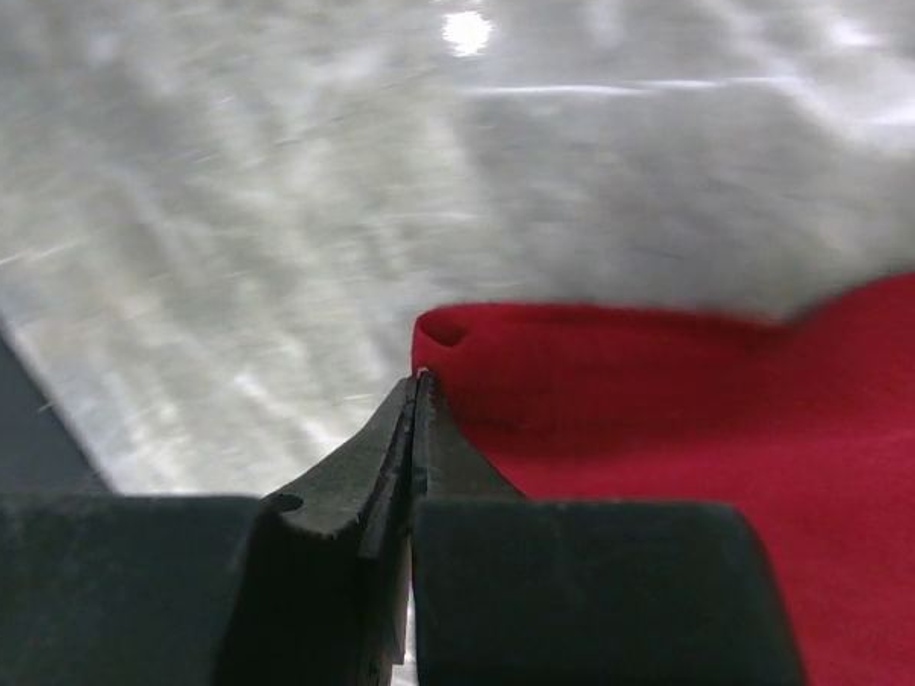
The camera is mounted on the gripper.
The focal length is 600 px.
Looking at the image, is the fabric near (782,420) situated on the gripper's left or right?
right
